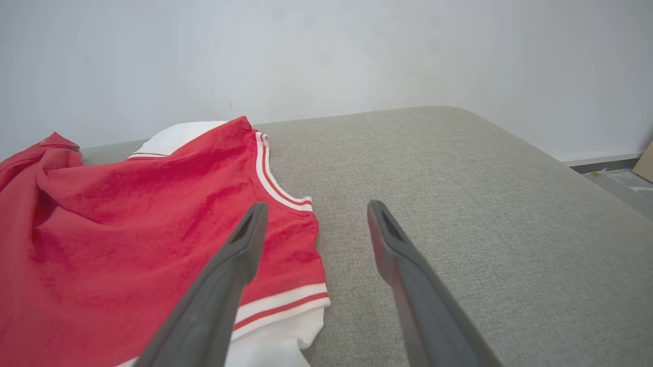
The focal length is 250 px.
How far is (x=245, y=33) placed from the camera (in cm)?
50.7

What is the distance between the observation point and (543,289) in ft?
0.53

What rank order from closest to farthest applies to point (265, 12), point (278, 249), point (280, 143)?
point (278, 249)
point (280, 143)
point (265, 12)

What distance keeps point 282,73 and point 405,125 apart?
32.8cm

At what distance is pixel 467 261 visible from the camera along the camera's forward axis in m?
0.18

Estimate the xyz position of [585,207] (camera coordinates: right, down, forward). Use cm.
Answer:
(23.6, 0.3, 21.9)

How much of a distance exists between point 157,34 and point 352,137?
1.542 ft

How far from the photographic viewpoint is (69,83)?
512mm

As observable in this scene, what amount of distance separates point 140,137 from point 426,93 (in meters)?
0.70

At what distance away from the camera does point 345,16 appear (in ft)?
1.66

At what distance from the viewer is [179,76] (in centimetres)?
53.6

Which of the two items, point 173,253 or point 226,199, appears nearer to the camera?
point 173,253

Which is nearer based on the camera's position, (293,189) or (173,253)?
(173,253)

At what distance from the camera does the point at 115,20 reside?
466 mm

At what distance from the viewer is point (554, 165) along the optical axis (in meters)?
0.28

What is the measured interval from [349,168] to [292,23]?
409mm

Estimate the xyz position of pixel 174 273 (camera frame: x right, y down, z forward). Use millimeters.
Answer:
(-106, 49, 173)

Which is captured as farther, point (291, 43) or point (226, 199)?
point (291, 43)

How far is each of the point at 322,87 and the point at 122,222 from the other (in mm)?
492

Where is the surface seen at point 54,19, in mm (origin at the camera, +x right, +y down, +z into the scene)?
(-530, -360, 447)

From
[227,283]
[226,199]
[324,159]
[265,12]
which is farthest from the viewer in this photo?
[265,12]

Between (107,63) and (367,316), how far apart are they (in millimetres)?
698

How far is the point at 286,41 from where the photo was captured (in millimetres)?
522
